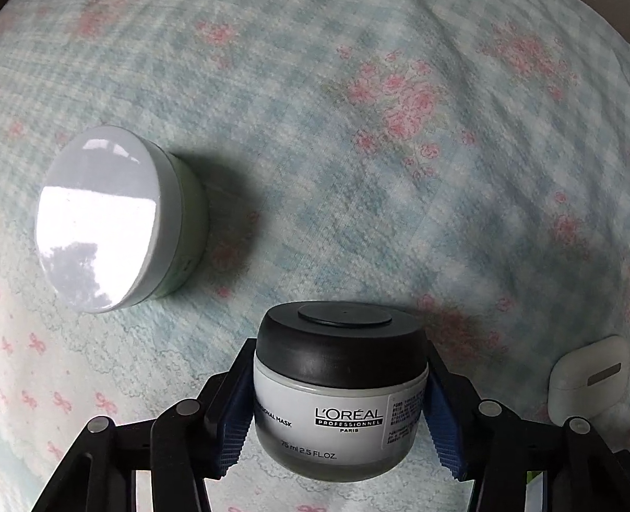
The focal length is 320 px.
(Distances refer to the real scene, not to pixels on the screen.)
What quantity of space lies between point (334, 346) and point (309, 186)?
0.073 metres

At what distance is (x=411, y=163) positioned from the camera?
0.126 m

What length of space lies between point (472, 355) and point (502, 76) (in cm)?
13.8

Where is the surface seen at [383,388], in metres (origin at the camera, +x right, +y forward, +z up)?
(0.017, 0.074, -0.033)

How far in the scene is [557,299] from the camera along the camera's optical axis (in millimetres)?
122

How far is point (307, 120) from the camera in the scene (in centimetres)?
12.7

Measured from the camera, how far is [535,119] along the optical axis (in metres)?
0.123

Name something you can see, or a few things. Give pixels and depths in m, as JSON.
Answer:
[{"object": "cloth-covered worktop", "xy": [444, 181], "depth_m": 0.124}]

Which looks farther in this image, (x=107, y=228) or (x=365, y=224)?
(x=365, y=224)

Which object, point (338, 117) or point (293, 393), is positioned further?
point (338, 117)

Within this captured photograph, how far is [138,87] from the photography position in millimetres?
132

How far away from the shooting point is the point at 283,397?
0.250 feet

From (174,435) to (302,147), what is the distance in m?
0.112

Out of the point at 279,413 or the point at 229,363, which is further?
the point at 229,363

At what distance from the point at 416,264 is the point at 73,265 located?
135 millimetres

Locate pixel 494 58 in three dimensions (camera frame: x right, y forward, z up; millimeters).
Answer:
(90, 123, 104)

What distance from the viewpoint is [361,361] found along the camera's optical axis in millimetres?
74

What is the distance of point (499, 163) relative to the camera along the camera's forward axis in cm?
12.3
